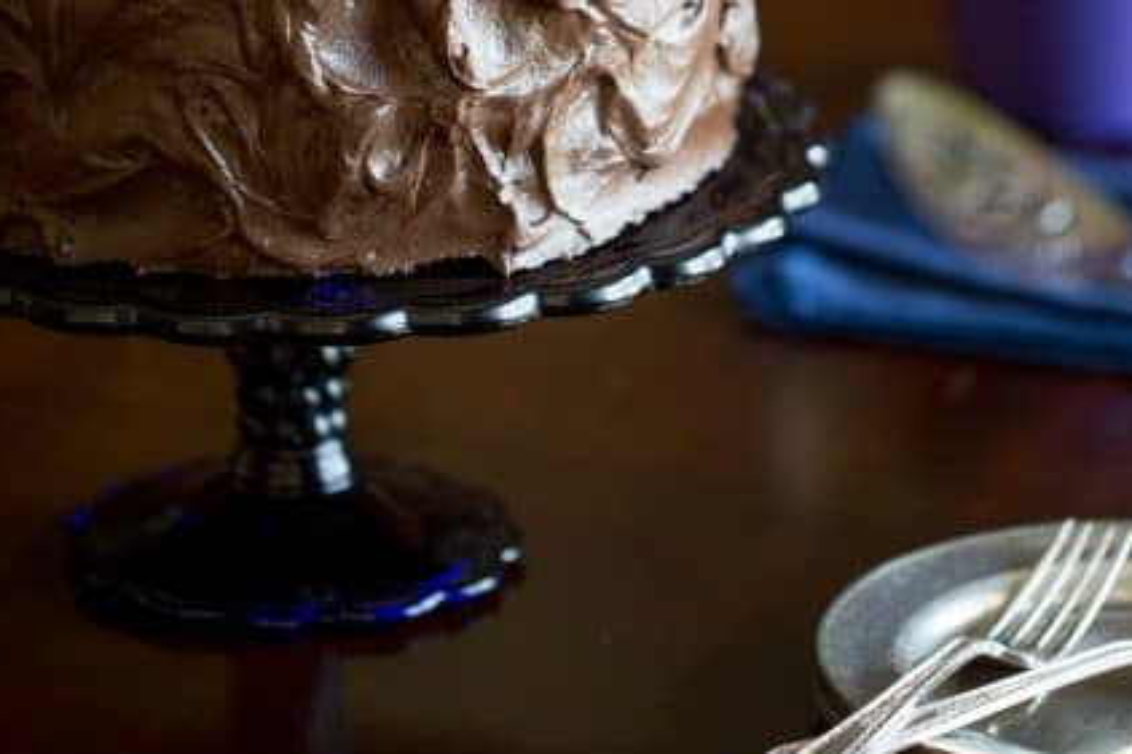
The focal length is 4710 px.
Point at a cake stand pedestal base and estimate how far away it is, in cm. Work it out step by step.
Position in the image: (291, 519)
Edge pixels: (71, 535), (505, 513)
Span in pixels = sqrt((505 - 71)^2 + (535 - 513)^2) = 435 px
True span ≈ 10.5 cm
Distance = focal length * true span / span in pixels = 4710 * 10.5 / 435 = 113.7 cm
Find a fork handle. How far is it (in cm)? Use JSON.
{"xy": [953, 720], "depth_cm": 100.3}
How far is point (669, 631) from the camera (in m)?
1.099
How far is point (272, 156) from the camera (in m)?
1.068
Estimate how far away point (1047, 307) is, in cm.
128.0
